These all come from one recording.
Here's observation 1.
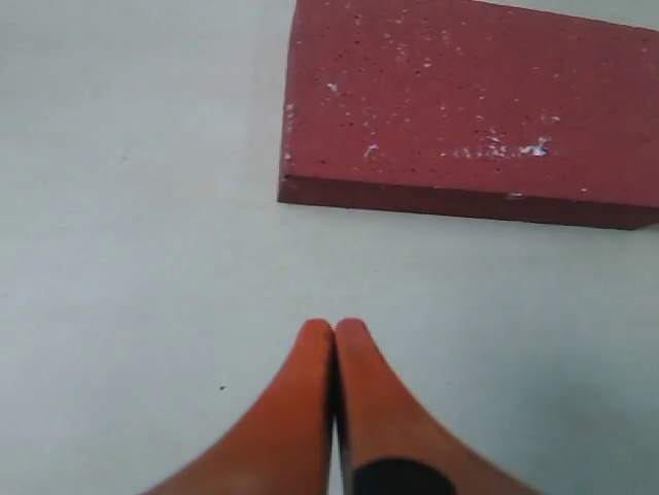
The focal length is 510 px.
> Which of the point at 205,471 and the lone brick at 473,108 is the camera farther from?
the lone brick at 473,108
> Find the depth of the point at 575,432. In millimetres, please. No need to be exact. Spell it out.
two hundred ninety-six millimetres
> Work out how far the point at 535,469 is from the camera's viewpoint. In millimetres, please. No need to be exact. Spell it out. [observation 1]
two hundred eighty-six millimetres
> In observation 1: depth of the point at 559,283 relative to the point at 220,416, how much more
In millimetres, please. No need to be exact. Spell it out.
fifty-six millimetres
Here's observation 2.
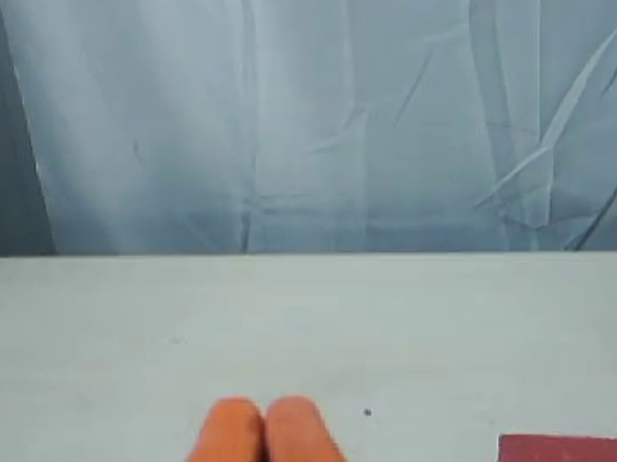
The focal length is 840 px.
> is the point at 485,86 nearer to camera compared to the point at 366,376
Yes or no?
no
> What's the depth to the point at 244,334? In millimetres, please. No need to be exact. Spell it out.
five hundred ninety-three millimetres
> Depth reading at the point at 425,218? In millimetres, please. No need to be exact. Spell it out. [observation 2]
seven hundred fifty-three millimetres
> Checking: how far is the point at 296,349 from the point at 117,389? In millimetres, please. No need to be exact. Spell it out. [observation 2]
one hundred twenty-two millimetres
